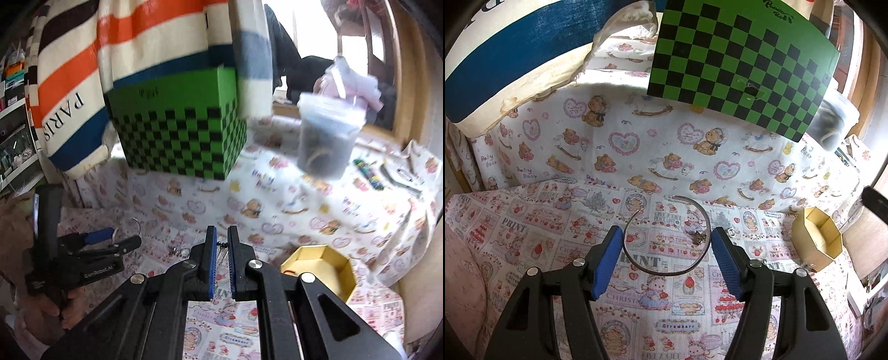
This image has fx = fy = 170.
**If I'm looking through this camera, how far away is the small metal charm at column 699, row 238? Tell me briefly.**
Estimated at 20.4cm.

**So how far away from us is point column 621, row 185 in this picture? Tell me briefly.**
Approximately 23.5cm.

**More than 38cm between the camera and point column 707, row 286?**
No

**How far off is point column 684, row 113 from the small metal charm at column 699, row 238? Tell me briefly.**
Looks like 14.7cm.

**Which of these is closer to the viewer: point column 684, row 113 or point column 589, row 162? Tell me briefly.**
Point column 684, row 113 is nearer the lens.

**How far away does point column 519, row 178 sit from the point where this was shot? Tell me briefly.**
The camera is 21.3cm from point column 519, row 178.

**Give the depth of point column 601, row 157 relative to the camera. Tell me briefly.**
Depth: 20.2cm.

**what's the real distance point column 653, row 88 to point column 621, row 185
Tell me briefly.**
I get 14.6cm.

